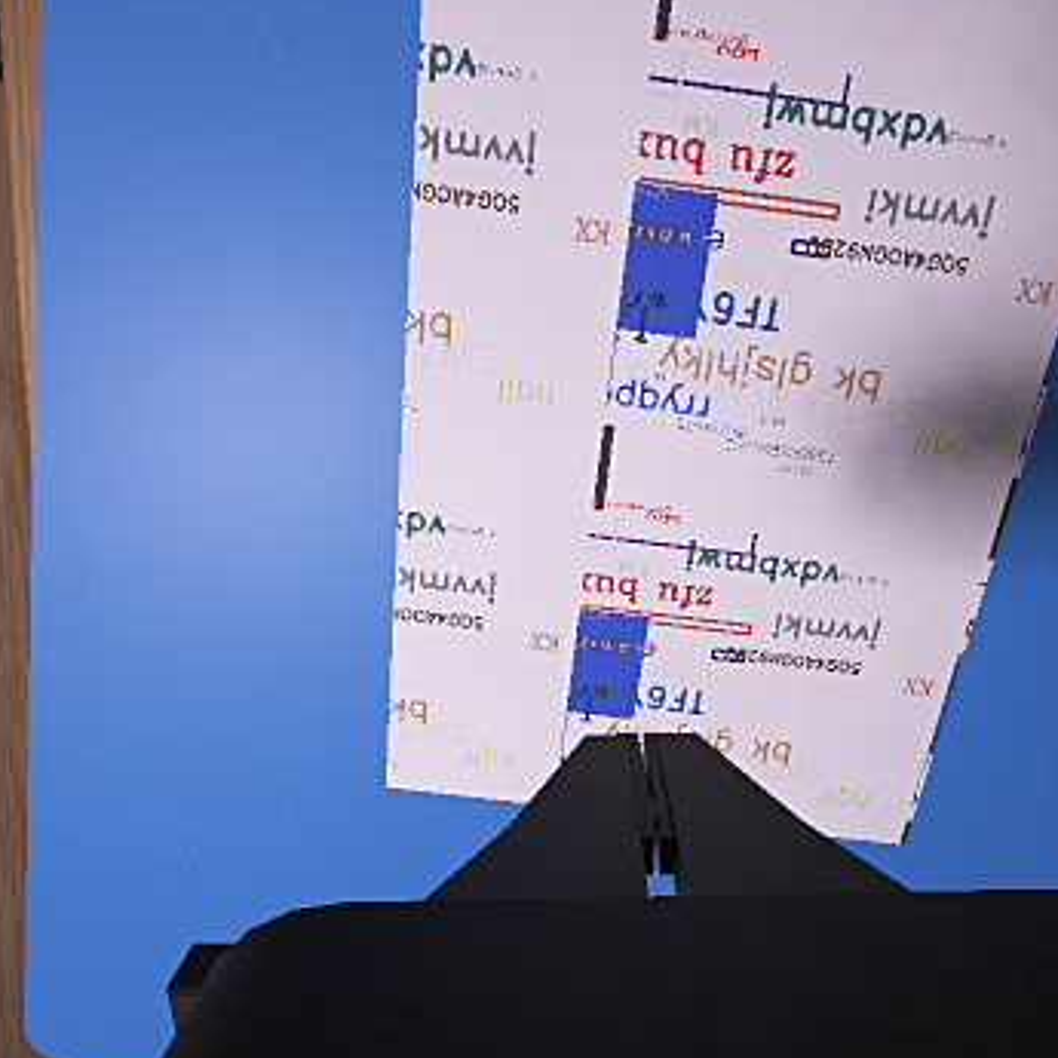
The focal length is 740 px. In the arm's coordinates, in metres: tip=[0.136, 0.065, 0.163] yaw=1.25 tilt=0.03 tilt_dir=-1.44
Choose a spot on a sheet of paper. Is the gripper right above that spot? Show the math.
Sheet of paper: at (728, 326)
Where the gripper would land: (619, 519)
Offset right in the image ≈ 0.035 m
Offset up in the image ≈ 0.064 m
Image right, in the arm's axes = (cos(yaw), sin(yaw)) = (cos(1.25), sin(1.25)) = (0.315, 0.949)
Image up, in the arm's axes = (-sin(yaw), cos(yaw)) = (-0.949, 0.315)
Move = offset right × image right + offset up × image up = 0.035 × (0.315, 0.949) + 0.064 × (-0.949, 0.315) = (-0.050, 0.053) m
Target = tip + move = (0.136, 0.065) + (-0.050, 0.053) = (0.086, 0.118) m
Length of the move = √((-0.050)² + 0.053²) = 0.073 m
Lined up (within 0.02 m)? 0.073 ≥ 0.02, so no
